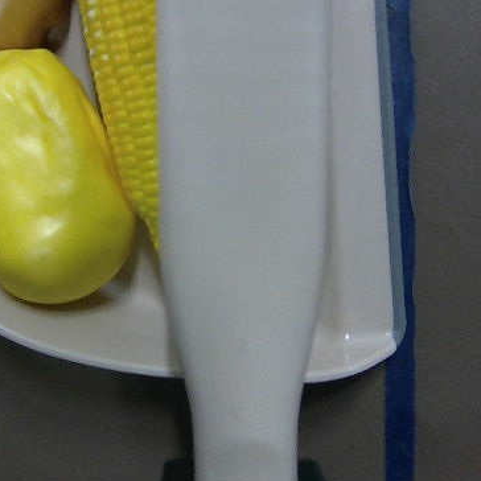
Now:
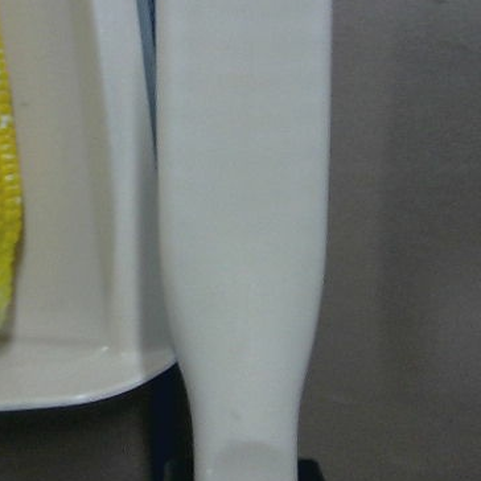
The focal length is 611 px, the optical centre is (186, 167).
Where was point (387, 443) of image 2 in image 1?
out of view
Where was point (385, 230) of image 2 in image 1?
out of view
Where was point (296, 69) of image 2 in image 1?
moved
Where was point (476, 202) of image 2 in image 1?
out of view
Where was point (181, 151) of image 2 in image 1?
moved
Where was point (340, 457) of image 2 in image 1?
out of view
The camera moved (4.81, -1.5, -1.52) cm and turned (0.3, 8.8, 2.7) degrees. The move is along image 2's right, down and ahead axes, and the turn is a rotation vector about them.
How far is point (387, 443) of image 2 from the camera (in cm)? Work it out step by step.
Same point in image 1: out of view, so can't triangulate
Depth by eye ≈ 23.1 cm
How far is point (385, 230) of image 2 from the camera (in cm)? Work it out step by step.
Same point in image 1: out of view, so can't triangulate
Depth by eye ≈ 23.1 cm
